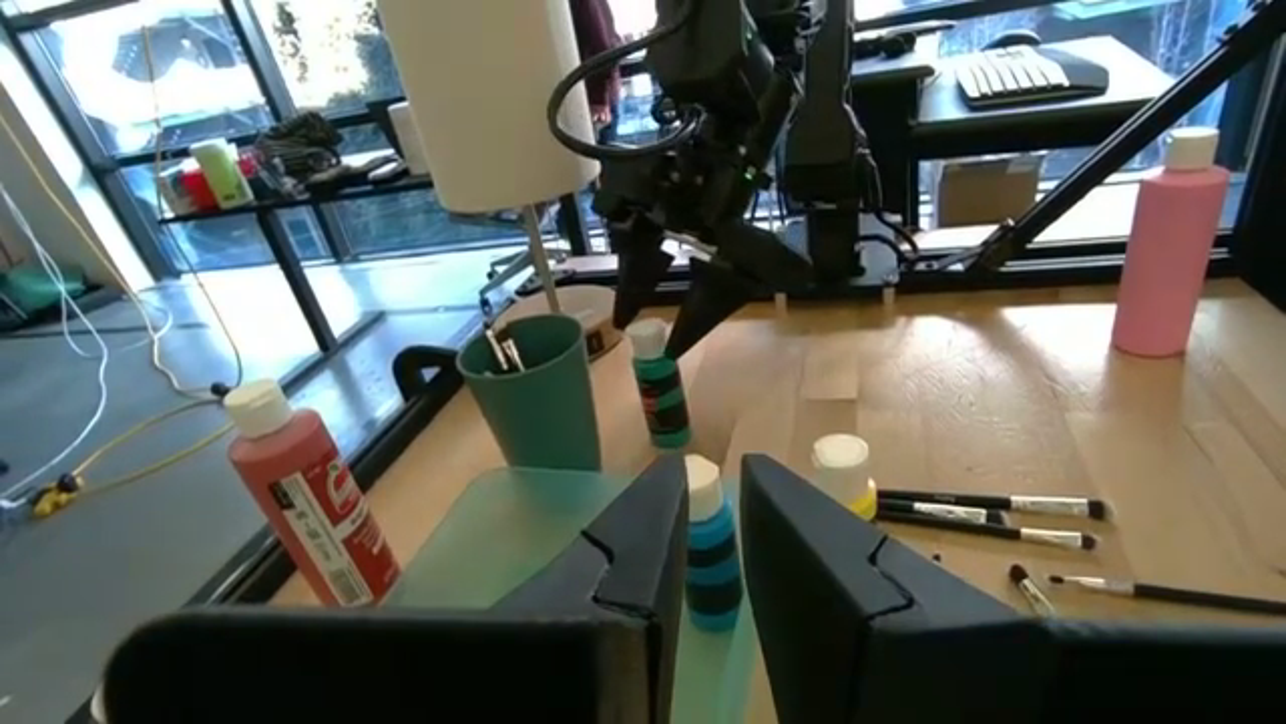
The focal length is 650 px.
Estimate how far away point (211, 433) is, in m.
2.510
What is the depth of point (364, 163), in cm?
231.6
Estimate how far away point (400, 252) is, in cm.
381.1
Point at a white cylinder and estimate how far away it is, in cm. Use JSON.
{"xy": [485, 51], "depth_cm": 51.5}
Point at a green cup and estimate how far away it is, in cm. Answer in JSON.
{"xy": [537, 401], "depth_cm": 40.8}
